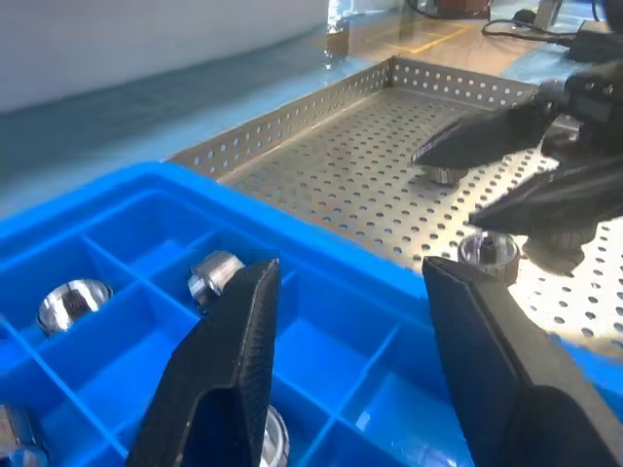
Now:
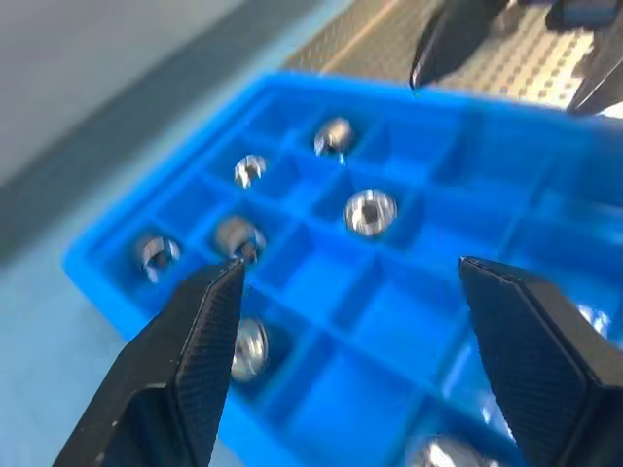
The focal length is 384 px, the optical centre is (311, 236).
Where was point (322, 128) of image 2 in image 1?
[207, 260]
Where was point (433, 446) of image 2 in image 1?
out of view
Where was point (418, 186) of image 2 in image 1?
[329, 412]
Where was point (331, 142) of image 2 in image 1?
[214, 285]
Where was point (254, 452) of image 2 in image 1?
out of view
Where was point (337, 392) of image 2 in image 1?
out of view
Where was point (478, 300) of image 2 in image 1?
on the gripper
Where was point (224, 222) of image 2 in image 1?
out of view
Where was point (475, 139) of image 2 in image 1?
[418, 339]
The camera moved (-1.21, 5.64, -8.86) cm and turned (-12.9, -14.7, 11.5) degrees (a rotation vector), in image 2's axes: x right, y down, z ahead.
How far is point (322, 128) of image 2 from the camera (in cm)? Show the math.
Same point in image 1: (207, 260)
Lens distortion: small
Without the rotation = (207, 260) rotated by (12.9, 14.7, -11.5) degrees = (305, 184)
Parallax in y = 184 - 128 = 56 px
Pixels from centre = 184 - 236 = -52 px
Depth = (focal length * move down - pixels from centre * move ahead) / parallax = (384 * 5.64 - (-52) * (-8.86)) / 56 = (2165.76 - 460.72) / 56 = 1705.04 / 56 = 30.4 cm
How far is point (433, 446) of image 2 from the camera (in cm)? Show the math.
Same point in image 1: out of view, so can't triangulate
Depth: about 15.3 cm
